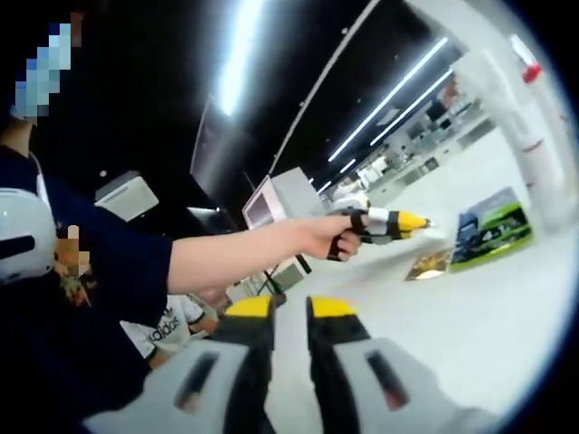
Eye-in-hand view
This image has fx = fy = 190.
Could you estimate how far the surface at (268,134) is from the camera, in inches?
129.4

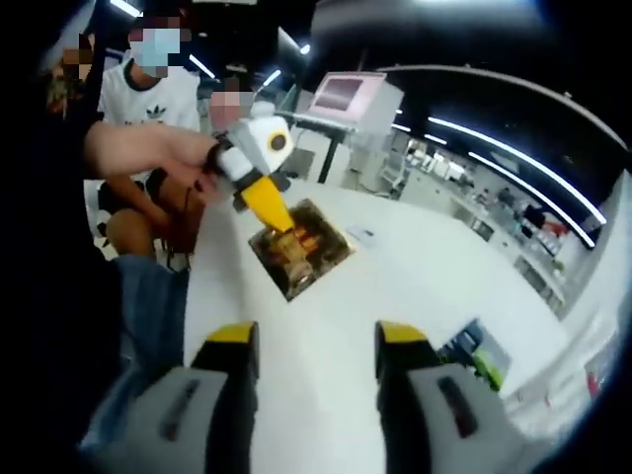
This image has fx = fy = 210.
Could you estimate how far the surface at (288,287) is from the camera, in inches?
5.6

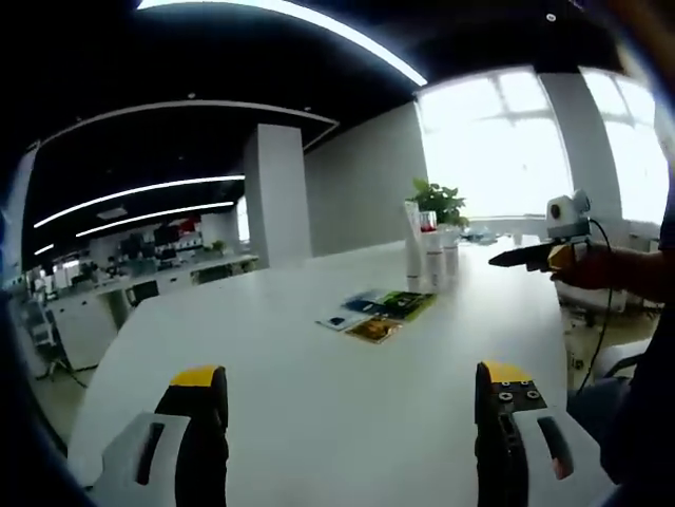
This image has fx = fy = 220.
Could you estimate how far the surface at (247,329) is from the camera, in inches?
14.0

